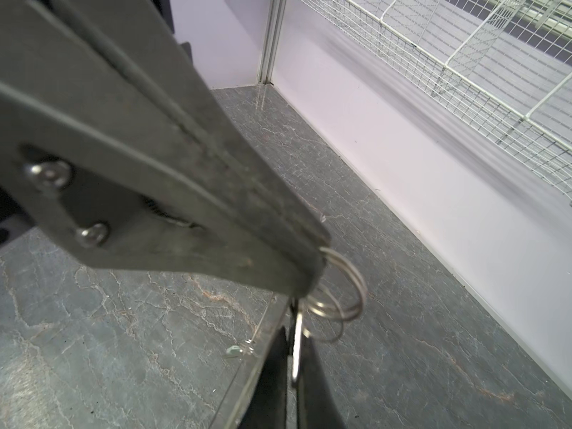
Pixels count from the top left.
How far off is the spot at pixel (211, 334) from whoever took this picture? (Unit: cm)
33.8 cm.

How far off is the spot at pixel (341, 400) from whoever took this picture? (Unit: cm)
33.4 cm.

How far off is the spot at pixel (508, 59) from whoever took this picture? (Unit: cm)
36.0 cm.

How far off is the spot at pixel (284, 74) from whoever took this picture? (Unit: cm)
75.5 cm.

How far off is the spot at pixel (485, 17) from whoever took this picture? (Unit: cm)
36.1 cm.

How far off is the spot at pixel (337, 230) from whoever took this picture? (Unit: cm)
50.1 cm.

